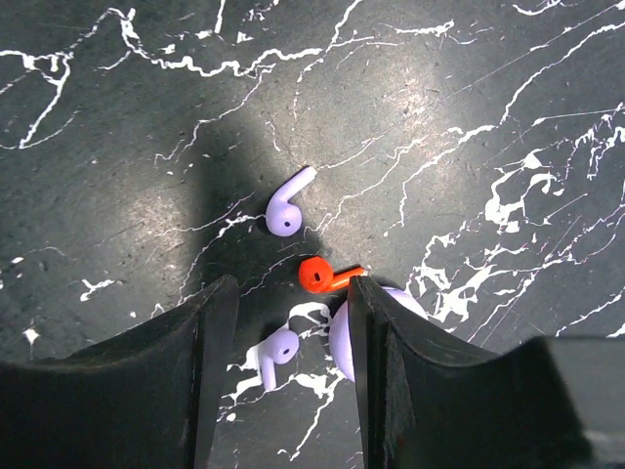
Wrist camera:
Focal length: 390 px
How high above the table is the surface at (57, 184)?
approx. 0.0 cm
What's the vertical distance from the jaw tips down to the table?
approx. 3.2 cm
